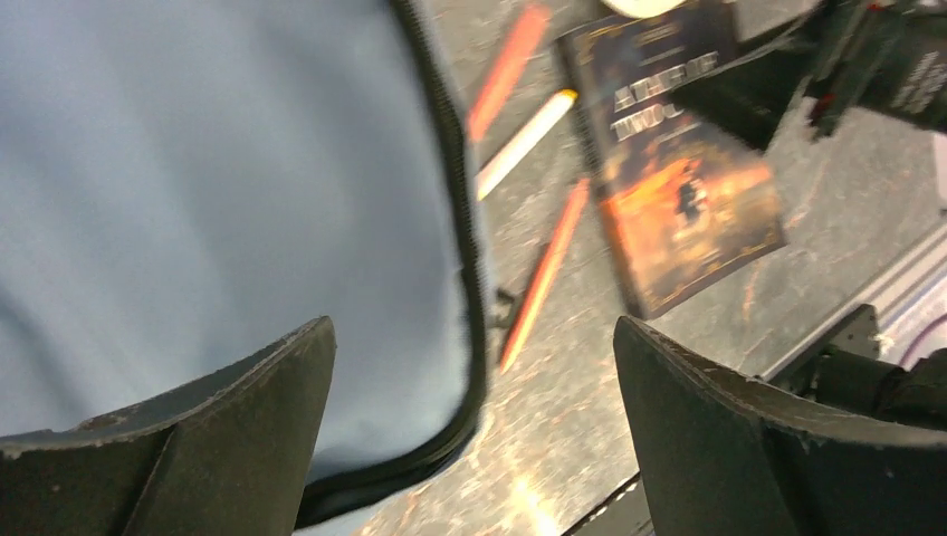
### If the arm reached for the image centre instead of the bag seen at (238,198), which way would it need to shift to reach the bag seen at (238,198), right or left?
left

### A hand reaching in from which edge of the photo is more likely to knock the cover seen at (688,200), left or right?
right

